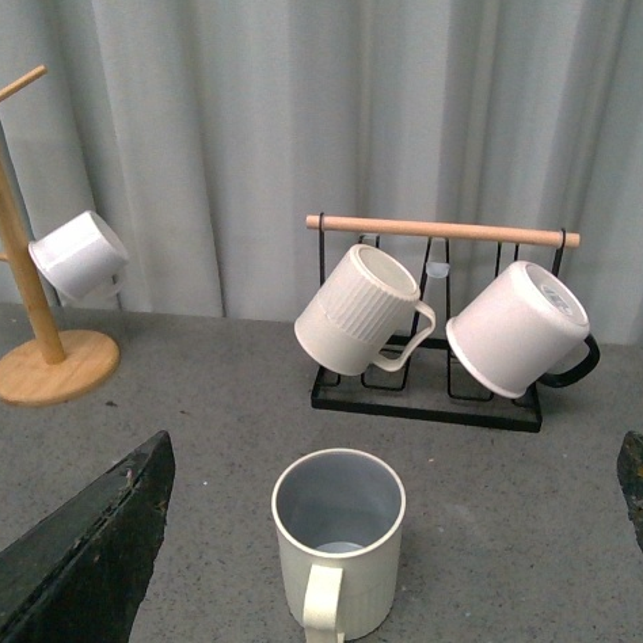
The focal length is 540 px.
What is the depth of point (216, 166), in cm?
60.6
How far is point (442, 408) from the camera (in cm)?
54.1
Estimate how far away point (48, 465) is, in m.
0.474
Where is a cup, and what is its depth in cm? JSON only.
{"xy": [338, 501], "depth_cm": 38.6}
